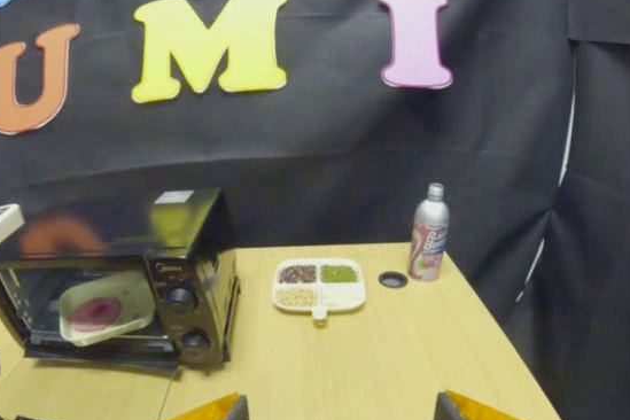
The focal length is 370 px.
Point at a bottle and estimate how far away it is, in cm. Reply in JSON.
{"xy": [430, 218], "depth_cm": 62.3}
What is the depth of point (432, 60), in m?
0.67
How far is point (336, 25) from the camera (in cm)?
62.2
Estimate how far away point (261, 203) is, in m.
0.79
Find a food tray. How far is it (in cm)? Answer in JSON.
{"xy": [313, 295], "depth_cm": 60.5}
